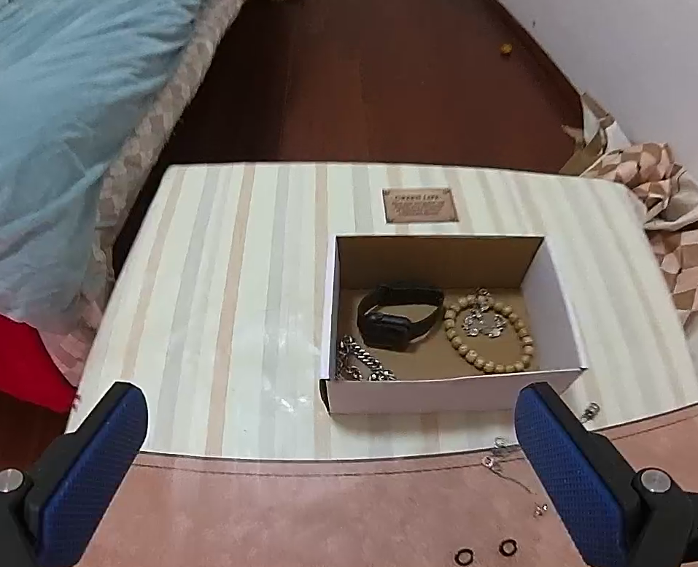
Along the camera's viewing axis, the surface at column 57, row 421 is 0.746 metres out.
Along the camera's viewing axis, the surface at column 103, row 473 is 0.081 metres out.
Along the camera's viewing axis, the surface at column 490, row 230 is 0.439 metres out.
Along the camera's viewing axis, the surface at column 618, row 33 is 0.969 metres out.
Along the camera's viewing axis, the surface at column 201, row 368 is 0.354 metres out.
